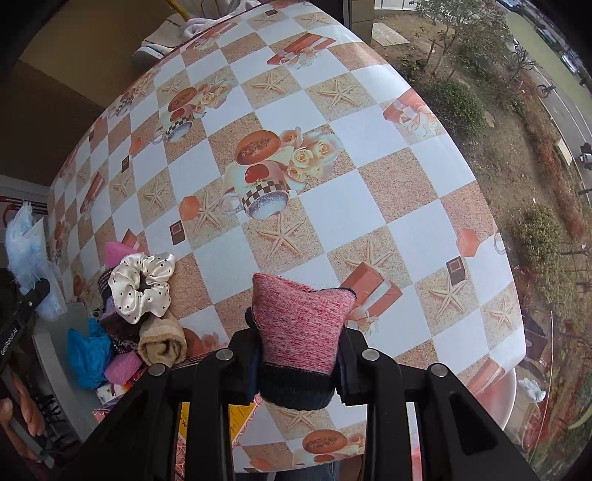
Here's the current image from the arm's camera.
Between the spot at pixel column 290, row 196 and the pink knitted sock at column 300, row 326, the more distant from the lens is the spot at pixel column 290, row 196.
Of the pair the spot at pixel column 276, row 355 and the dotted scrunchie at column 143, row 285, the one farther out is the dotted scrunchie at column 143, row 285.
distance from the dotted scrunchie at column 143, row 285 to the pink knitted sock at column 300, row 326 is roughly 0.218 m
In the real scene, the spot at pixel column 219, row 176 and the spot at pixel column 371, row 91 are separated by 0.207 m, point to point.
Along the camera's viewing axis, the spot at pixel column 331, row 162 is 0.219 m out.
